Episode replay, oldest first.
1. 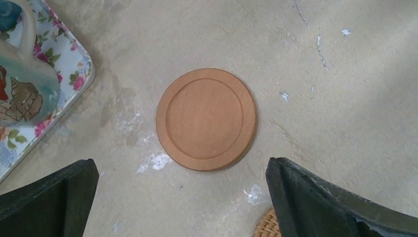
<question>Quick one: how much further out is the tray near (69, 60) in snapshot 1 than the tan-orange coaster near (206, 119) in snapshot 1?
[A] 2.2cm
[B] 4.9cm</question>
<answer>B</answer>
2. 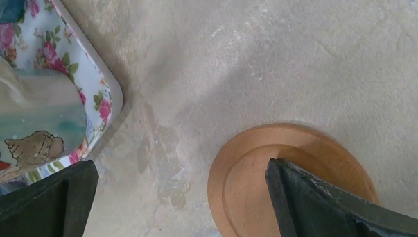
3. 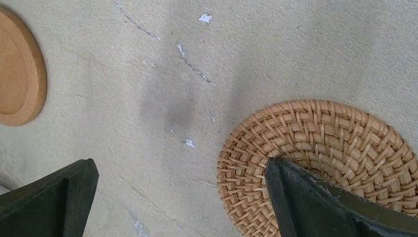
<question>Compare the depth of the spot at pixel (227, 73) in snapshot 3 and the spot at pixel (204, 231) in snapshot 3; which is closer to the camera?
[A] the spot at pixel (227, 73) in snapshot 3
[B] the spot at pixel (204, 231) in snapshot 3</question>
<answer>A</answer>
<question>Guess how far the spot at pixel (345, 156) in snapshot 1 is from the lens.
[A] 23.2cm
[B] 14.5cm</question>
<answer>A</answer>
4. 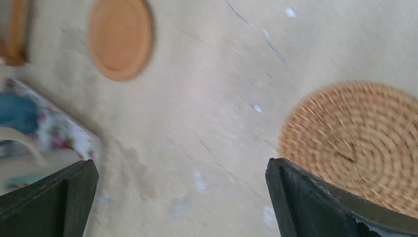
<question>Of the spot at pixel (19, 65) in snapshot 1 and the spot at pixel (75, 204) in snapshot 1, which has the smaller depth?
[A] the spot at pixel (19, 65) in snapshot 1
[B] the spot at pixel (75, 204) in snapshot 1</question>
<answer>B</answer>
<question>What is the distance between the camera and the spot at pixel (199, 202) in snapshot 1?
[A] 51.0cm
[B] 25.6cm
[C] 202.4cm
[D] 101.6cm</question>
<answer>B</answer>
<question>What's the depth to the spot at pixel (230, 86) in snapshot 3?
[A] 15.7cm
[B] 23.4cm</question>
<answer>A</answer>
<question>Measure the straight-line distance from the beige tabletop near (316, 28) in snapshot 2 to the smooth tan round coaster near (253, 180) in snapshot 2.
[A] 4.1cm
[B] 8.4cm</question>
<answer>B</answer>
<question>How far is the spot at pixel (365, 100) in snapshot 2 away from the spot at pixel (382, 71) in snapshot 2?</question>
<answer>1.4cm.</answer>
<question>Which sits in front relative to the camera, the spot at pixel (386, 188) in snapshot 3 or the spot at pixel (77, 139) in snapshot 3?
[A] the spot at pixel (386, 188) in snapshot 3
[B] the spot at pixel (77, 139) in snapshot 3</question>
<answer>A</answer>
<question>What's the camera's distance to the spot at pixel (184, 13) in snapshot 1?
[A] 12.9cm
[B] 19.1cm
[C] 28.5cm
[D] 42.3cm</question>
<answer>C</answer>
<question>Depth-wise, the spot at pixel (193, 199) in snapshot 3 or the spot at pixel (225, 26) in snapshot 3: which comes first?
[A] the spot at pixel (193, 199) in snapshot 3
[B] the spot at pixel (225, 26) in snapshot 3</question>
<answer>B</answer>
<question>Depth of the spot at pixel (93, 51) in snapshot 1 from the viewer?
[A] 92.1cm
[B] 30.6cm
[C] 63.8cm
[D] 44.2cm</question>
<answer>B</answer>
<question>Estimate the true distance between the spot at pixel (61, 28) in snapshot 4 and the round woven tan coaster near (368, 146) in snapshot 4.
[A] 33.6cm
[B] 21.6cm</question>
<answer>A</answer>
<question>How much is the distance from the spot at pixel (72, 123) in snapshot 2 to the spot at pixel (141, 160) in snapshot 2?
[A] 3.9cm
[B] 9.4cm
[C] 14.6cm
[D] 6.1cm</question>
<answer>D</answer>
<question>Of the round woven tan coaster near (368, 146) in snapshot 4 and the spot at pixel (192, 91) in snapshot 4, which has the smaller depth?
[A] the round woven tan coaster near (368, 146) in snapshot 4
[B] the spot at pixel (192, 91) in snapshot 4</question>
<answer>A</answer>
